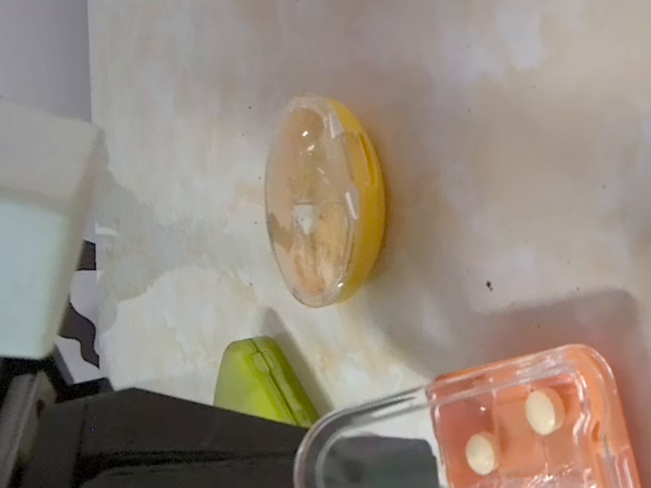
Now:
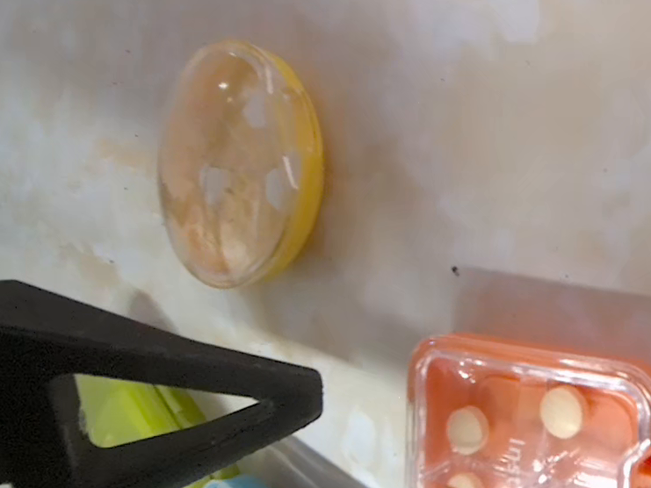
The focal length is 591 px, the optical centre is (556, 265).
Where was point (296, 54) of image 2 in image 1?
[361, 98]
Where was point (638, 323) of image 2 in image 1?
[640, 331]
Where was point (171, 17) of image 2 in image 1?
[275, 75]
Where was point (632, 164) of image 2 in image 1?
[627, 177]
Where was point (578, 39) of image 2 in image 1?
[574, 59]
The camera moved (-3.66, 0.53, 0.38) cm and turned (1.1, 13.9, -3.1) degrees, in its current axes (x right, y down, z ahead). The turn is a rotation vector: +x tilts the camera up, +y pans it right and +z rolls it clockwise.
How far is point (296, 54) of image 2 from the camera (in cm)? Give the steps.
In image 1: (361, 98)
Lens distortion: small, but non-square pixels can throw off triangulation
Depth by eye ~ 20.3 cm
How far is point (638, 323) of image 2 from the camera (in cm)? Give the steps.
In image 1: (640, 331)
Lens distortion: small
Without the rotation = (640, 331) rotated by (-1.1, -13.9, 3.1) degrees = (492, 343)
Disparity in x = 492 - 638 = -146 px
Pixels from centre = 492 - 556 = -64 px
Depth = (focal length * move right - pixels from centre * move ahead) / disparity = (591 * (-3.66) - (-64) * 0.38) / (-146) = (-2163.06 - (-24.32)) / (-146) = -2138.74 / (-146) = 14.6 cm
